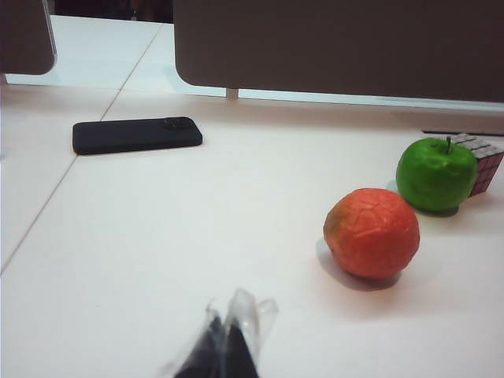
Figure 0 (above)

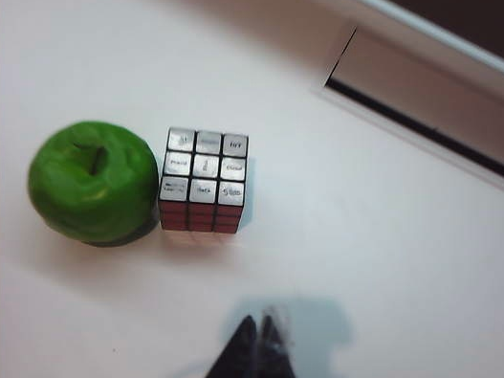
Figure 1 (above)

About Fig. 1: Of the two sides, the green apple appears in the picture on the left.
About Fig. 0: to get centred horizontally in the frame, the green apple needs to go left.
